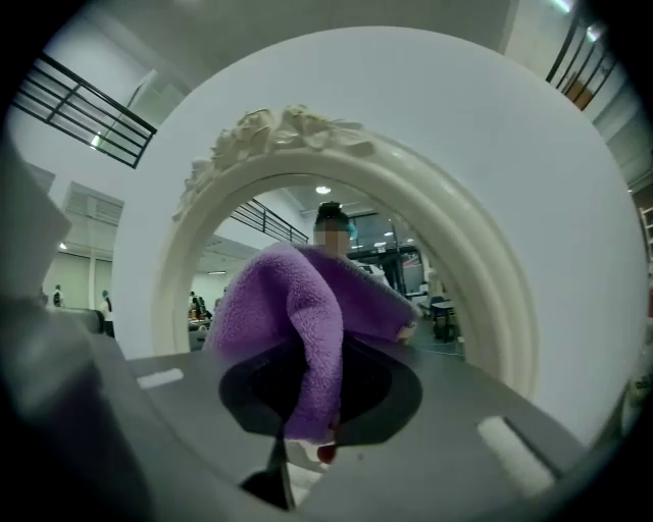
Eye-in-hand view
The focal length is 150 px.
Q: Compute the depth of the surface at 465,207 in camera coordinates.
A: roughly 8.4cm
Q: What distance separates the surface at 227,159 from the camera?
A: roughly 16.0cm
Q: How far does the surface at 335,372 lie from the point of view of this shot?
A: roughly 7.4cm
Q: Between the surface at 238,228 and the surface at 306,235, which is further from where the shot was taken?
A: the surface at 306,235
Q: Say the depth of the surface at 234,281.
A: roughly 9.0cm
